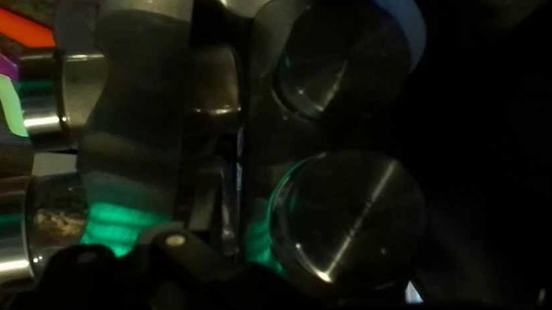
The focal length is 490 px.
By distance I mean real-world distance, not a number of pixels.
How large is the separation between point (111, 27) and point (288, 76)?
3.17 inches

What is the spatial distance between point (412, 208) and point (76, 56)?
144mm

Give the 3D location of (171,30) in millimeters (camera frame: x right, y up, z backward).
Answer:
(-43, 51, -197)

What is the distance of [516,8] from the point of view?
271 millimetres

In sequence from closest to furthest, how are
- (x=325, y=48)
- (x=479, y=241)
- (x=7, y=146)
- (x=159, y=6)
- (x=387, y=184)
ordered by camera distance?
1. (x=387, y=184)
2. (x=325, y=48)
3. (x=159, y=6)
4. (x=479, y=241)
5. (x=7, y=146)

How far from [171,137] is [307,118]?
0.052 meters

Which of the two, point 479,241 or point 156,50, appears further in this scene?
point 479,241

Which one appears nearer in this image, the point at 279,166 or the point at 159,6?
the point at 279,166

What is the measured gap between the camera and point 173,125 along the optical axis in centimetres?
18.5

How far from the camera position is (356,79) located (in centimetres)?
17.7

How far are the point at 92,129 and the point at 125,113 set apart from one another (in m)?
0.014

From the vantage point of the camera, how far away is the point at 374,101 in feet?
0.597

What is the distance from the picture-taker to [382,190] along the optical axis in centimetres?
14.4

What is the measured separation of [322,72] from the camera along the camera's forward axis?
0.175 metres

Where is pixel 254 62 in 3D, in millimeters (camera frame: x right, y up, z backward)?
(-9, 39, -205)

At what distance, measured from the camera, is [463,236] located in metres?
0.340

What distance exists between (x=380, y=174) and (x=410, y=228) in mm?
17

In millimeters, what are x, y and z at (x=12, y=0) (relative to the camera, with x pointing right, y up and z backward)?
(-138, 81, -249)

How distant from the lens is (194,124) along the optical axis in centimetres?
20.1

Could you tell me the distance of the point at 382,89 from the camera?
0.598 feet

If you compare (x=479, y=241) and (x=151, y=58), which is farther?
(x=479, y=241)

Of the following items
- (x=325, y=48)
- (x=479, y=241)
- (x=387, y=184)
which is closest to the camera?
(x=387, y=184)
